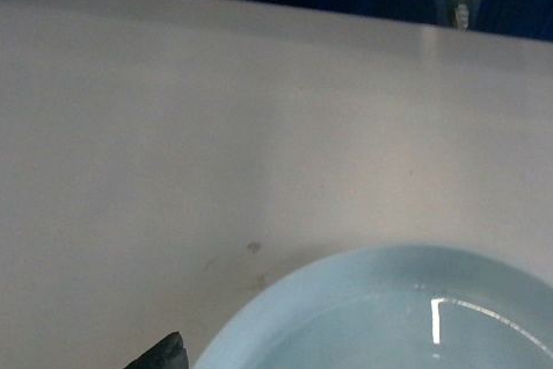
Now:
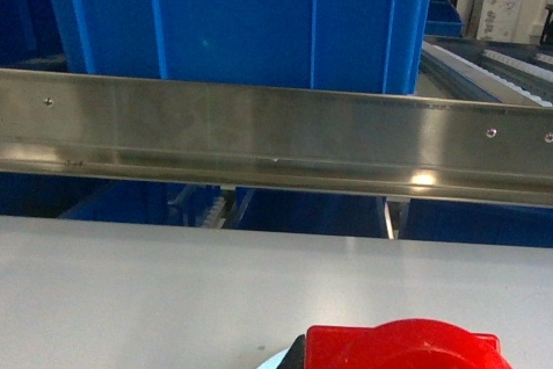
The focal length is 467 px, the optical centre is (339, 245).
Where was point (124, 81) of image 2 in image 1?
out of view
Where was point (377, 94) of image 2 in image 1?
out of view
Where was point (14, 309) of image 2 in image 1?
out of view
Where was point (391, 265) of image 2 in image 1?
[502, 86]
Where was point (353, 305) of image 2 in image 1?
[435, 162]
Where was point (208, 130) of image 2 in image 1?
out of view
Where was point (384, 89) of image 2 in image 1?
out of view
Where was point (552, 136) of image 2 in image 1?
out of view
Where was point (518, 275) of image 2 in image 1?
out of view
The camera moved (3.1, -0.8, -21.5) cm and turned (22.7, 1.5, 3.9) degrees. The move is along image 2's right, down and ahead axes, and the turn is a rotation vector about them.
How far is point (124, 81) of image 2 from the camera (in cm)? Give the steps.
Match in image 1: out of view, so can't triangulate
Depth by eye: about 41.0 cm
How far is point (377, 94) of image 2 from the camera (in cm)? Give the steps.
Match in image 1: out of view, so can't triangulate
Depth by eye: about 41.4 cm
